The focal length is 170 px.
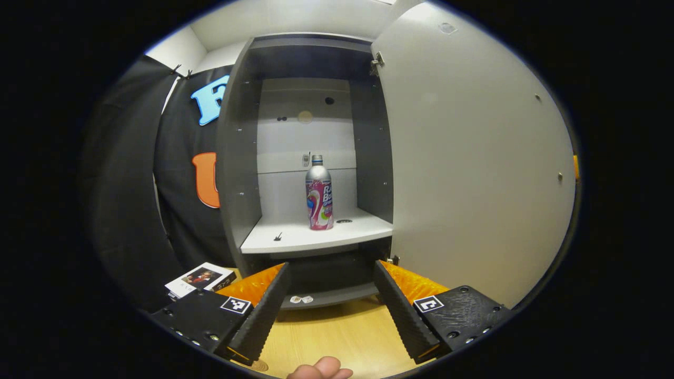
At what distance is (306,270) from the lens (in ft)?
1.579

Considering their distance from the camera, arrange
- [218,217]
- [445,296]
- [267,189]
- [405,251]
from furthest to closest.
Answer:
1. [218,217]
2. [267,189]
3. [405,251]
4. [445,296]

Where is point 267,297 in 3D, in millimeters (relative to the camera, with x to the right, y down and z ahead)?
(-44, 77, 81)

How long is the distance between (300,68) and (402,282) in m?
0.658

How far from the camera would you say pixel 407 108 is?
0.817 feet

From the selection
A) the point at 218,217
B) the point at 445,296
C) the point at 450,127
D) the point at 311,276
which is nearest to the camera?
the point at 445,296

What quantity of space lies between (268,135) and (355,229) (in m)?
0.432

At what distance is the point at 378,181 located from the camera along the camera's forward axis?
16.72 inches

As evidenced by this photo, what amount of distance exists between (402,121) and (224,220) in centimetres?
37.8

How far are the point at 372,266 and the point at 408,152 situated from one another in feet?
1.363

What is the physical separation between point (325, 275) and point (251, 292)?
43.3 centimetres

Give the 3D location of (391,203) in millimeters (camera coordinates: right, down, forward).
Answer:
(129, 32, 374)

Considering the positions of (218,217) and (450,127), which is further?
(218,217)

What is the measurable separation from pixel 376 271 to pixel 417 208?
17.3 cm

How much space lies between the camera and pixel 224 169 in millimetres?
237

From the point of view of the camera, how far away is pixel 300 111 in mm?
520

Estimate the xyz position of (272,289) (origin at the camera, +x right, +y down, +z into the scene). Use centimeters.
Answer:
(-4.4, 7.7, 9.3)

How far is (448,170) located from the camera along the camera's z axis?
0.628 feet

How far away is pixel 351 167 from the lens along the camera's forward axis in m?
0.575

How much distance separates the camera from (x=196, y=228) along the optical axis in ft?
1.893

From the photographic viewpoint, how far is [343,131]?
0.562m

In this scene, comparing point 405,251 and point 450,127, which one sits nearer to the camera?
point 450,127
